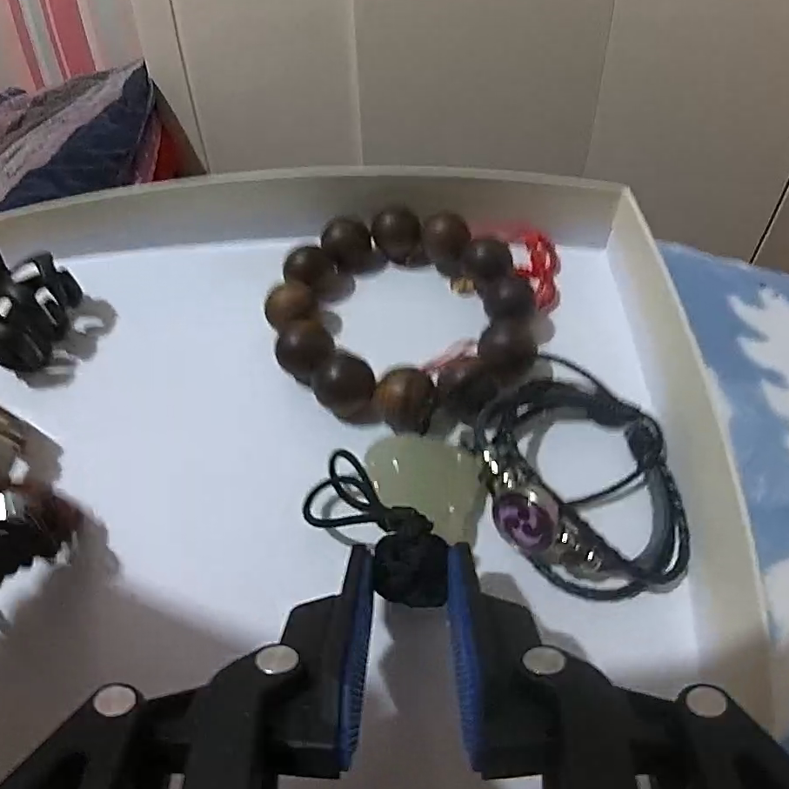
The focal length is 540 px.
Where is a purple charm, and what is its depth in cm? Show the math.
Location: (524, 517)
Opposite edges: (494, 523), (558, 523)
Span in the image = 558 - 494 = 64 px
Physical span ~ 1.7 cm
Distance from the camera = focal length * physical span / span in the image = 540 * 1.7 / 64 = 14.3 cm
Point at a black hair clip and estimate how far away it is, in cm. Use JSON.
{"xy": [21, 304], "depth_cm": 15.8}
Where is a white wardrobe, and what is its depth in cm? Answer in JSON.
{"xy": [692, 30], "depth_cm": 57.8}
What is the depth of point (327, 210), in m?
0.20
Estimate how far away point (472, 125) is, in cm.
81.1
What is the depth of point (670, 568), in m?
0.14
